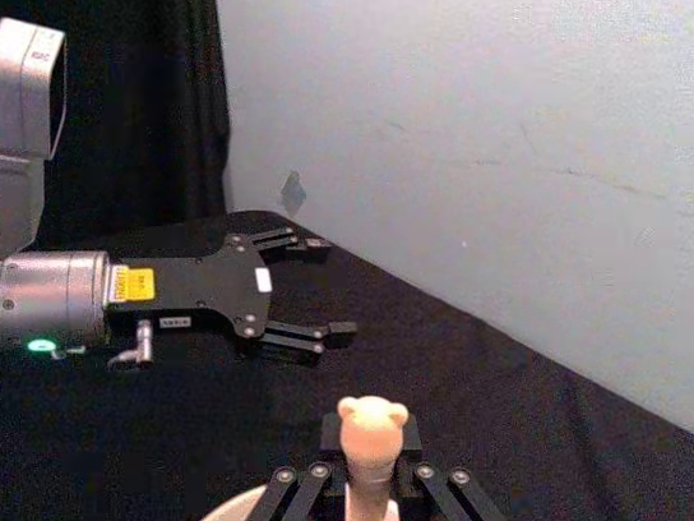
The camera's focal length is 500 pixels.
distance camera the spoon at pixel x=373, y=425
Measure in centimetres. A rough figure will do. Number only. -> 13
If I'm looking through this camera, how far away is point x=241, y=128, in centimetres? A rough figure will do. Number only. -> 87
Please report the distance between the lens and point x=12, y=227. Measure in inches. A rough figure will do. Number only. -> 9
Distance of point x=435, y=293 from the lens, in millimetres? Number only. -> 599
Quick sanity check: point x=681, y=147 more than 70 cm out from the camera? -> nope
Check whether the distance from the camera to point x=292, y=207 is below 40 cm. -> nope
